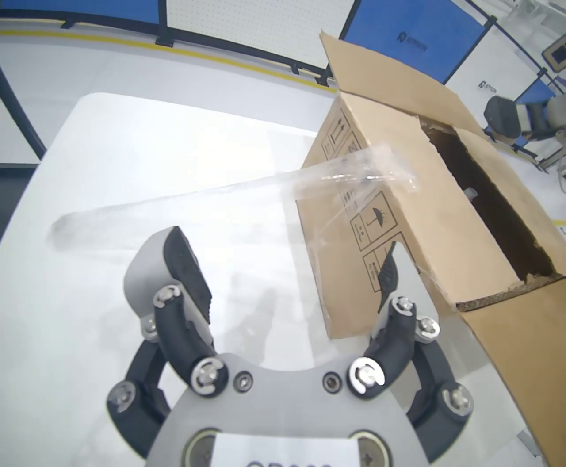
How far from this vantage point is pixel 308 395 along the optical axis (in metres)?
0.055

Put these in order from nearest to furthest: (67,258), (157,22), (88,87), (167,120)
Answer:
(67,258), (167,120), (88,87), (157,22)

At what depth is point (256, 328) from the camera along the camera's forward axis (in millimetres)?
233

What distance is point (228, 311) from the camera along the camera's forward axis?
0.765ft

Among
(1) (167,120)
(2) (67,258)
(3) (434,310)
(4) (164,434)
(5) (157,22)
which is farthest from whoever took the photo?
(5) (157,22)

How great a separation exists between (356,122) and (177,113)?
0.322 meters

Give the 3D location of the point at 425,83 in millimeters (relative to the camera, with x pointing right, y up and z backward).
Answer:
(212, 233, -312)

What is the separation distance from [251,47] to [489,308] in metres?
2.511

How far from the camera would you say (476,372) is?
0.288 m

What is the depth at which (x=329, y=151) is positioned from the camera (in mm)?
252

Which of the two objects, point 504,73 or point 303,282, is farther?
point 504,73

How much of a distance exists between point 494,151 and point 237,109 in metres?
1.600

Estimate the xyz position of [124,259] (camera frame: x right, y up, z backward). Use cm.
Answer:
(-18.0, -2.8, -22.5)

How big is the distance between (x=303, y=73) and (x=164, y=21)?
1.298 m

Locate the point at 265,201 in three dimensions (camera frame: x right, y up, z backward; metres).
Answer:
(-0.035, 0.049, -0.325)

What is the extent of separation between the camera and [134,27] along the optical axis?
1547 mm

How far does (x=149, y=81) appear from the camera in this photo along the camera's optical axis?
1358 millimetres

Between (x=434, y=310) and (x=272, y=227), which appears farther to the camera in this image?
(x=272, y=227)

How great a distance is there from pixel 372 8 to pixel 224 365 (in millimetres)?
2700

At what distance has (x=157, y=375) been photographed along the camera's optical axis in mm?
75

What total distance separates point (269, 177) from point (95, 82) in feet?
5.493

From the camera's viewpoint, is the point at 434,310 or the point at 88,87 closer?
the point at 434,310

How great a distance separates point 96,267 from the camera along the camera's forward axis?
8.35 inches
